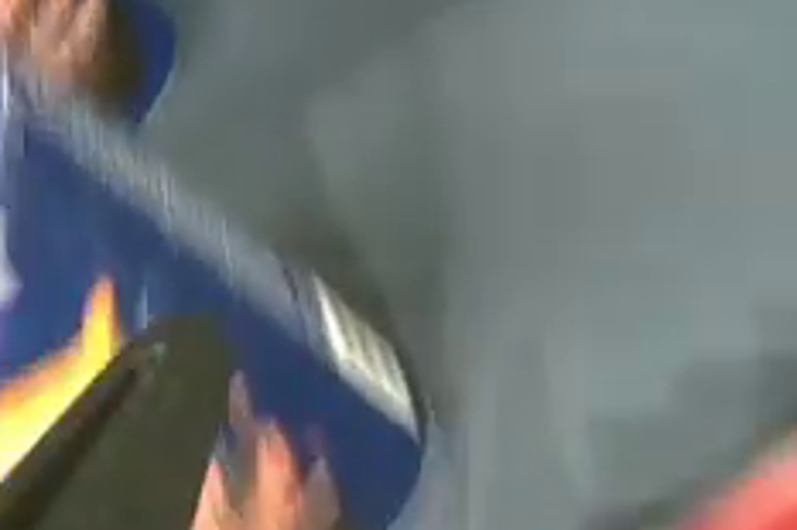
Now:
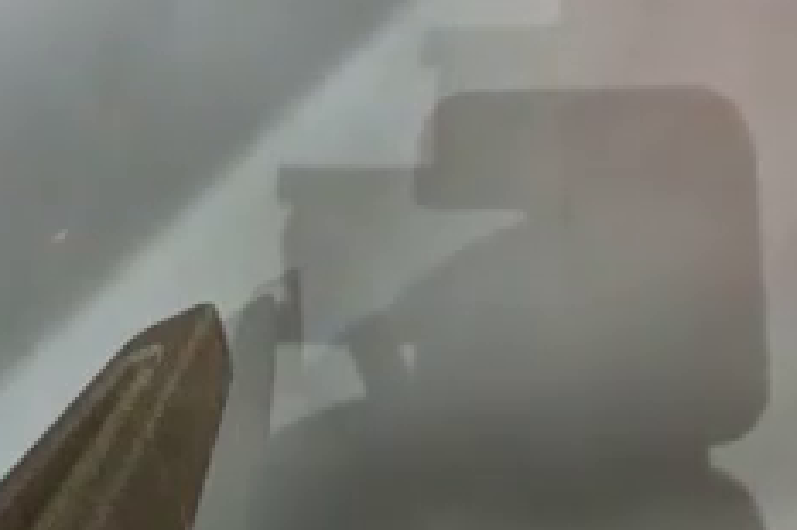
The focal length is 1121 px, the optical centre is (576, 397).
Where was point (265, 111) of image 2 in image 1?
out of view
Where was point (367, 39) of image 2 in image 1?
out of view
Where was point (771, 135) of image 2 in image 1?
out of view
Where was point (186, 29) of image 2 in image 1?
out of view
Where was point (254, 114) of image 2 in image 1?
out of view
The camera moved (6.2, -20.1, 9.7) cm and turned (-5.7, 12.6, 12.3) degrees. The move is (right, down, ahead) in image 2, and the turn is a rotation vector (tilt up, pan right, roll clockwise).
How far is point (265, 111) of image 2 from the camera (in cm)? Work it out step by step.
Same point in image 1: out of view, so can't triangulate
Depth by eye ~ 16.4 cm
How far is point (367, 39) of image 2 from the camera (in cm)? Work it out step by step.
Same point in image 1: out of view, so can't triangulate
Depth by eye ~ 16.4 cm
